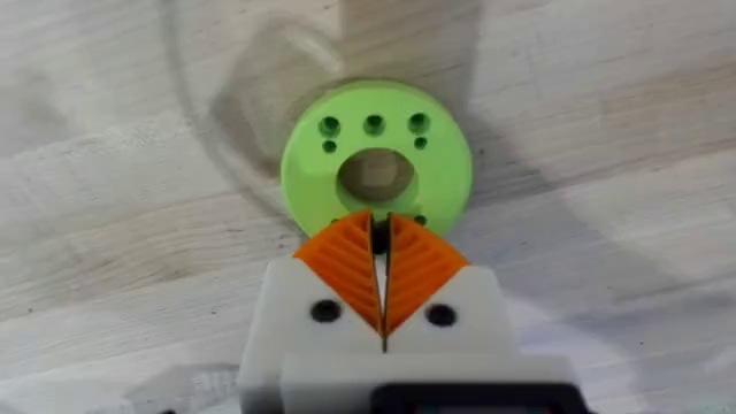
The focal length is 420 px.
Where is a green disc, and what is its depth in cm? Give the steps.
Position in the image: (374, 114)
Endpoints: (283, 158), (470, 156)
Apparent span = sqrt((470 - 283)**2 + (158 - 156)**2) = 187 px
True span ~ 8.4 cm
Distance = focal length * true span / apparent span = 420 * 8.4 / 187 = 18.9 cm
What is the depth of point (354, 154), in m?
0.207
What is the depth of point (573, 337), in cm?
27.2
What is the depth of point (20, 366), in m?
0.276
